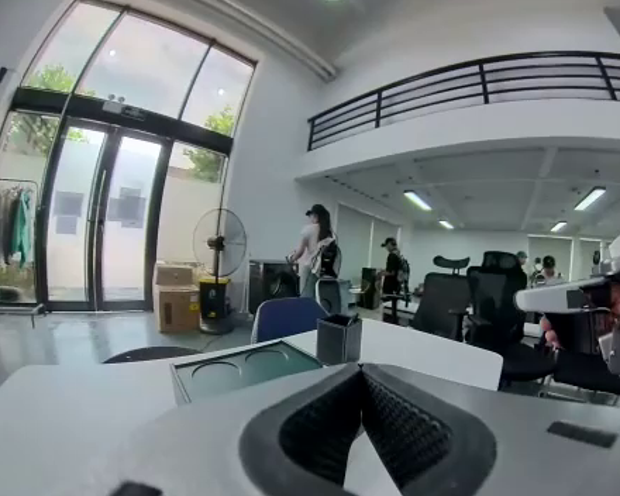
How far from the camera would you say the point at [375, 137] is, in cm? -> Relative to the camera, the point at [375, 137] sits at a depth of 276 cm.
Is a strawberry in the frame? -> No
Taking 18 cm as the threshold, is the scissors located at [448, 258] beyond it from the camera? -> The camera can't see the scissors from here.
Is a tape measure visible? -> No
